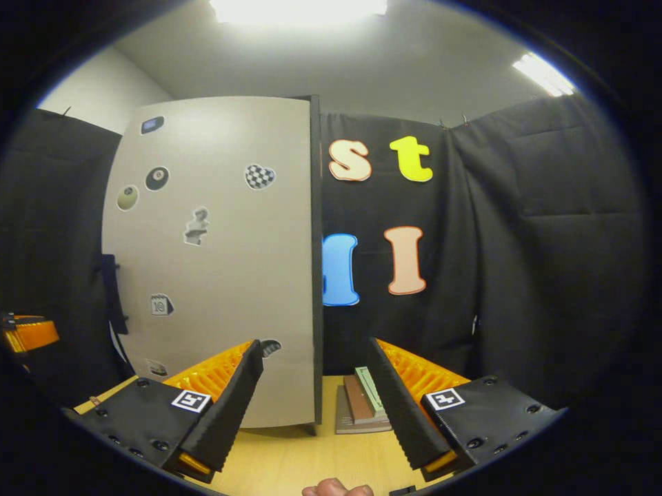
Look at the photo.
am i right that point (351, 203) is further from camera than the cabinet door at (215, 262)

yes

